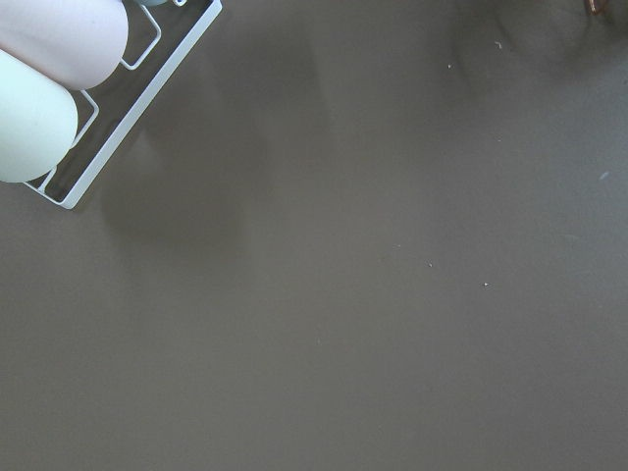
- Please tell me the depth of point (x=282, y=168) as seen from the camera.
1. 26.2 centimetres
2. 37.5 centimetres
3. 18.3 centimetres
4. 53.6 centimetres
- 2. 37.5 centimetres
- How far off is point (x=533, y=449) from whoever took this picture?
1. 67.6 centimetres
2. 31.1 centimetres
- 2. 31.1 centimetres
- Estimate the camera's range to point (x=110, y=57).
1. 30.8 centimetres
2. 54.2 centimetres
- 1. 30.8 centimetres
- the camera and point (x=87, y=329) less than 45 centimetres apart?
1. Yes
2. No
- 1. Yes
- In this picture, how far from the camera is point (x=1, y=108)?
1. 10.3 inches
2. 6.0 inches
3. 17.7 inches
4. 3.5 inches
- 1. 10.3 inches
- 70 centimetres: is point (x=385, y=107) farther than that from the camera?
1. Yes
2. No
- 2. No
